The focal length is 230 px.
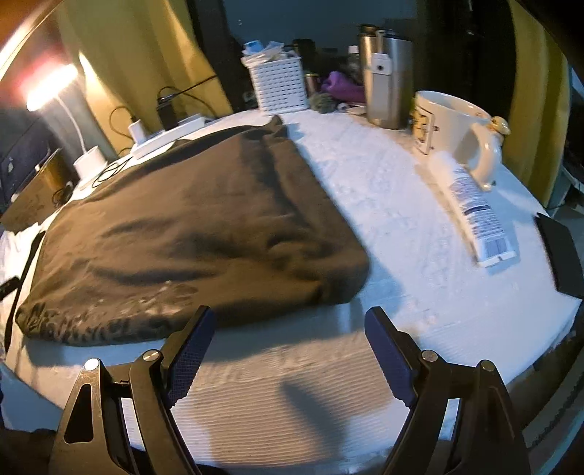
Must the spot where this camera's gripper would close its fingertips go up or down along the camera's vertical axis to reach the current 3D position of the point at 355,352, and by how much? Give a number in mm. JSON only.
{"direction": "down", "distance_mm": 22}

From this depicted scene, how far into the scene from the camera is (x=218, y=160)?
0.836 ft

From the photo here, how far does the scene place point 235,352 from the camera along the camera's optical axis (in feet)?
0.416

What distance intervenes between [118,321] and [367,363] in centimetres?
18.0

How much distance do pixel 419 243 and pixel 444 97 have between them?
21.8 cm

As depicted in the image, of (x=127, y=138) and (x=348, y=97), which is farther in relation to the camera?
(x=127, y=138)

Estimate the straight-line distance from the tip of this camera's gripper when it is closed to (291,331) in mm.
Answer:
13

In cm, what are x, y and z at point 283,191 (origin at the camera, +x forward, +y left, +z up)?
(20.2, 0.7, 5.4)

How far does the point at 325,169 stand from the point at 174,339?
0.215 m

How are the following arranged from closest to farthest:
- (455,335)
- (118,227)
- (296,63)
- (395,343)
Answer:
(395,343) → (455,335) → (118,227) → (296,63)

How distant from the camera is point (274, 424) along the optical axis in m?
0.096

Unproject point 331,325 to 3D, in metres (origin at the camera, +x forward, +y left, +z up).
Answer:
(0.129, -0.025, -0.046)

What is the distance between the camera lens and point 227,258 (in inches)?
6.42

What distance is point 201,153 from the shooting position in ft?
0.972

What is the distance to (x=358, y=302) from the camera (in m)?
0.135

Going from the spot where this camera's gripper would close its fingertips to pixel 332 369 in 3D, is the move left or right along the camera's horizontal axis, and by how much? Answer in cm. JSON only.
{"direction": "right", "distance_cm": 2.2}

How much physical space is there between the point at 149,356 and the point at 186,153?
0.322m

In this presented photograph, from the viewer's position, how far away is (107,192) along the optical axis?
0.993 ft

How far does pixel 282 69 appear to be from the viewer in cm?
31.2

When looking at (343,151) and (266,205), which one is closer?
(266,205)

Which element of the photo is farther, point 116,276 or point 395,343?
point 116,276

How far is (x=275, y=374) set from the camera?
0.378 ft

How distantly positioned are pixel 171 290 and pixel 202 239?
4.8 cm

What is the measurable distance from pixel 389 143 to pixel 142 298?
1.072ft

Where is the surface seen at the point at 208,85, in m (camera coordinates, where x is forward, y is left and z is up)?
(0.375, 0.184, 0.365)

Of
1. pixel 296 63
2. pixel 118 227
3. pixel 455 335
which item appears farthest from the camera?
pixel 296 63

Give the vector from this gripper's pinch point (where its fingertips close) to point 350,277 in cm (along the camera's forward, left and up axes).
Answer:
(0.6, -3.6, 2.0)
